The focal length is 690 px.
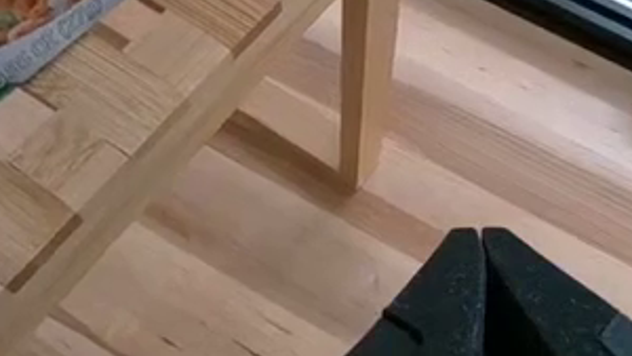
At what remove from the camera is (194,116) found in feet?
0.44

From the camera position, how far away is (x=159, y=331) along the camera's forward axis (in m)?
0.28

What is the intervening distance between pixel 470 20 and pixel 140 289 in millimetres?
199

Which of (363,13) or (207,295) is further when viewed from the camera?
(207,295)

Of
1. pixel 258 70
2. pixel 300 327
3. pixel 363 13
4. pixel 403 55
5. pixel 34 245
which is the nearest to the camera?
pixel 34 245

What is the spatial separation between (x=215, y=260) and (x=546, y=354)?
23.4 centimetres

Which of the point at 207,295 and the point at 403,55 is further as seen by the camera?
the point at 403,55

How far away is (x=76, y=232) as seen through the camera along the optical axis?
12.2 centimetres

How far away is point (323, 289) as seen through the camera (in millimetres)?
285

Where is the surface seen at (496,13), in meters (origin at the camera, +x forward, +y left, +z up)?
(0.340, -0.093, 0.085)

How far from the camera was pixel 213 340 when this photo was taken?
0.28 metres

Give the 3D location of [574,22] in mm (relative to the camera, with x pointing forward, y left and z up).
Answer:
(321, -128, 77)

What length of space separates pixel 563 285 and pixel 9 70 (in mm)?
97

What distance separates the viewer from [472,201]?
0.30m

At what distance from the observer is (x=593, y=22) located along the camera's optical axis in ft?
1.03

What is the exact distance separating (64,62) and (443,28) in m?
0.24

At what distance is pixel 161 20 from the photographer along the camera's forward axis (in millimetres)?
136

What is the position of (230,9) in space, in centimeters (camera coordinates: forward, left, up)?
(13.7, 1.6, 3.3)

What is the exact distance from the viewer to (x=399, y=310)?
0.247ft

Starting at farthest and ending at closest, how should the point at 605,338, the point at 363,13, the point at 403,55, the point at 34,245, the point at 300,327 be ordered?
the point at 403,55, the point at 300,327, the point at 363,13, the point at 34,245, the point at 605,338

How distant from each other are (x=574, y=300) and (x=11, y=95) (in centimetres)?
10.2

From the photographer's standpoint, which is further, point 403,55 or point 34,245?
point 403,55

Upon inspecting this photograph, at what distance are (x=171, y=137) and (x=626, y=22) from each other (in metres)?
0.27
